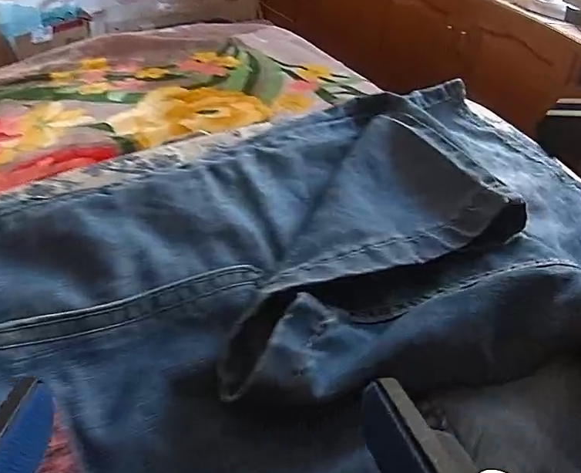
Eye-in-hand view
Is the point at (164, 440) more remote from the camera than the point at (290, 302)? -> no
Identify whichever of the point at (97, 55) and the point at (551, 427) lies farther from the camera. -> the point at (97, 55)
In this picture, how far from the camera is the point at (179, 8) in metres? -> 1.802 metres
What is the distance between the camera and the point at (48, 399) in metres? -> 0.097 metres
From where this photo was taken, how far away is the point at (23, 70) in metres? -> 0.984 metres
